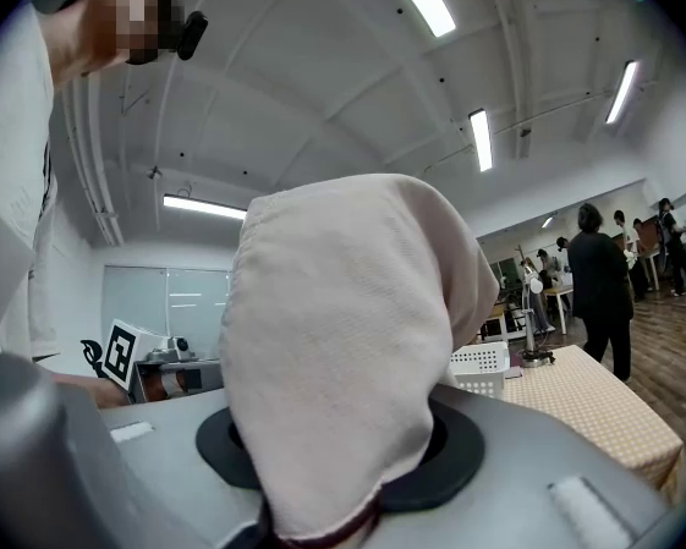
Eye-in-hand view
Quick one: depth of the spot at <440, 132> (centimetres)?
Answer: 238.1
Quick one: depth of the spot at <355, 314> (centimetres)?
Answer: 6.8
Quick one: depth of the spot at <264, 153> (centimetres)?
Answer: 238.9
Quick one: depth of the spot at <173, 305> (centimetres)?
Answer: 231.9
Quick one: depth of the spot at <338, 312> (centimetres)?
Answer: 6.8
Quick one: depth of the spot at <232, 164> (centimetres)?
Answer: 239.6
